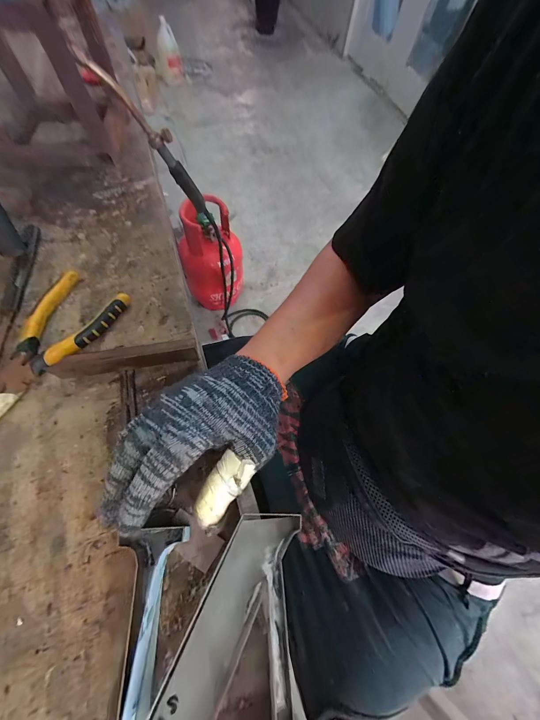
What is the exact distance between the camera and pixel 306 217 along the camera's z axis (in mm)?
1561

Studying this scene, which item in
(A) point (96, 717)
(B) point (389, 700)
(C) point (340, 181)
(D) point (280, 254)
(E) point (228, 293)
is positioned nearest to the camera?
(A) point (96, 717)

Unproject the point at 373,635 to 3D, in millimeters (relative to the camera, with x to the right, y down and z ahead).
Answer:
(138, 367, 367)

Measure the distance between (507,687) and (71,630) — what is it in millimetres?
1225

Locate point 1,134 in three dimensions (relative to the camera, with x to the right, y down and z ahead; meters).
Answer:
(-0.364, -0.305, 0.373)

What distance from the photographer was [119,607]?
0.203 m

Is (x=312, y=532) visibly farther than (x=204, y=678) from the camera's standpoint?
Yes

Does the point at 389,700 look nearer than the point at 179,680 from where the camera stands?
No

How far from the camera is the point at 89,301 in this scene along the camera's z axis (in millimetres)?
308

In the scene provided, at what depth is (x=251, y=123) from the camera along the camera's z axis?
6.506 ft

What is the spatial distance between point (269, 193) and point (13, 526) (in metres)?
1.754

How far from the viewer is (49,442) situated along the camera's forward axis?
246mm

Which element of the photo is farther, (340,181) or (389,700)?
(340,181)

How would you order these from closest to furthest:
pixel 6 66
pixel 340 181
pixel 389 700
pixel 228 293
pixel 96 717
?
pixel 96 717, pixel 389 700, pixel 6 66, pixel 228 293, pixel 340 181

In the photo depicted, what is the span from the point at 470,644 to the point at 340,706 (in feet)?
0.649

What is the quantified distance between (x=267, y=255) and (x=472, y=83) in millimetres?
1233

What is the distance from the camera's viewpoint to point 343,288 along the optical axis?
1.028ft

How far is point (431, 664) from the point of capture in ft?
1.121

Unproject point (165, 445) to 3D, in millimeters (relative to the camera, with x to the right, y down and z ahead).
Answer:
(-70, 57, 185)

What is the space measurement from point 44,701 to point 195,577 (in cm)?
11.1

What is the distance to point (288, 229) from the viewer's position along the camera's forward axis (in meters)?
1.477

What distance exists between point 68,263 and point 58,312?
7.3 cm

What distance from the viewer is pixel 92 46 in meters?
0.440
